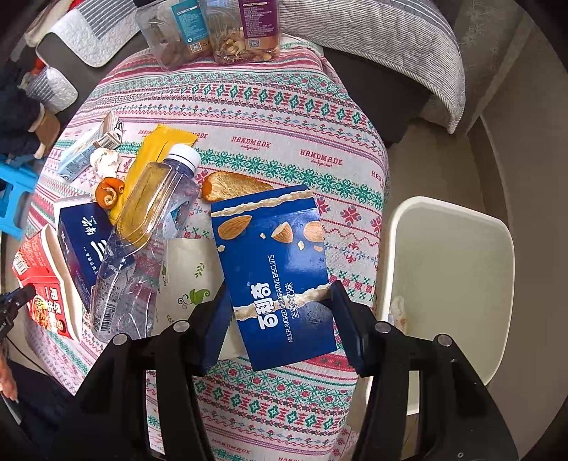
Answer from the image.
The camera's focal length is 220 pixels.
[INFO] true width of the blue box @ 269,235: 5.1 cm
